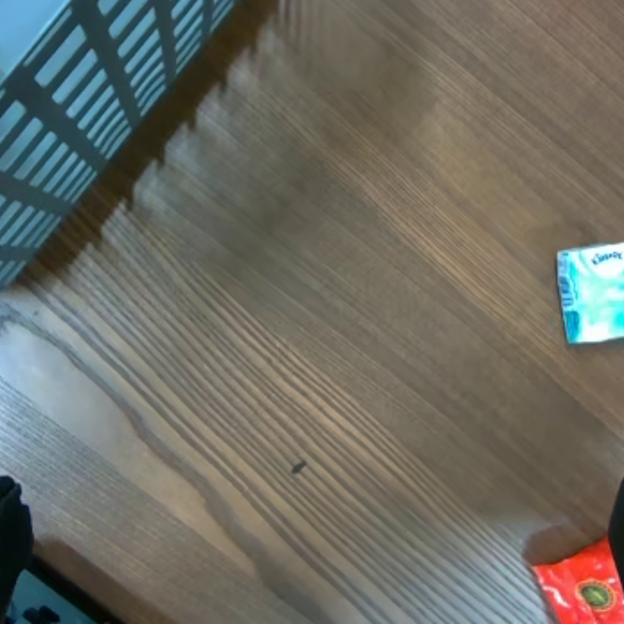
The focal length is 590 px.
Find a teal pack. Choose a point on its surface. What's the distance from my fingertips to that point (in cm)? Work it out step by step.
Where the fingertips would meet: pixel (315, 509), depth ≈ 9.5 cm
Teal pack: pixel (597, 279), depth ≈ 43.8 cm
Ahead = object depth − fingertip depth = 43.8 − 9.5 = 34.3 cm
Right of the fingertips ≈ 20.9 cm
Down from the fingertips ≈ -5.1 cm
Straight-line distance = √(ahead² + right² + down²) = √(34.3² + 20.9² + (-5.1)²) = 40.5 cm
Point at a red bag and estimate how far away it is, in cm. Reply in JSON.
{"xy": [578, 579], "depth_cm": 45.8}
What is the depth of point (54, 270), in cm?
41.6
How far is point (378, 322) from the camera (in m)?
0.447
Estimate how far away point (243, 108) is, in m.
0.433
